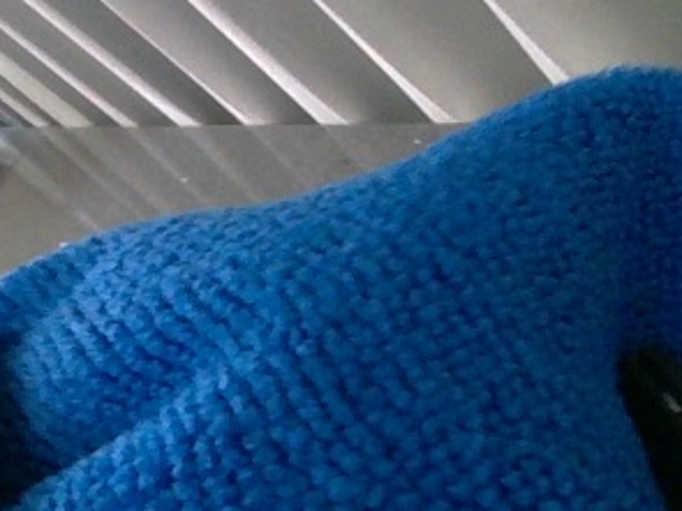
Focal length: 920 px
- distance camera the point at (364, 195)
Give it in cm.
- 8.9 centimeters
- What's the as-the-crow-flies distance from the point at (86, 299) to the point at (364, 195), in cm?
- 2.9 centimeters
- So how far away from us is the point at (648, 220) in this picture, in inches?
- 4.0 inches
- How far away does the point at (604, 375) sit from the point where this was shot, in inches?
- 3.4 inches
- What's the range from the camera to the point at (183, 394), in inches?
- 3.1 inches
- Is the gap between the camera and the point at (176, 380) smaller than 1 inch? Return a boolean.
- False
